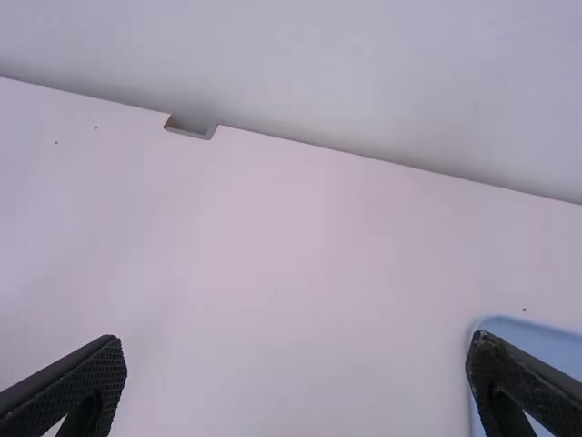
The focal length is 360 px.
Q: Farther one, the point at (463,167) or the point at (528,336)?
A: The point at (463,167), it's more distant.
Q: Between the point at (114,65) and the point at (37,286), which is further from where the shot was taken?
A: That would be the point at (114,65).
Q: Estimate the camera's range to the point at (441,333). [inches]
A: Its depth is about 13.1 inches.
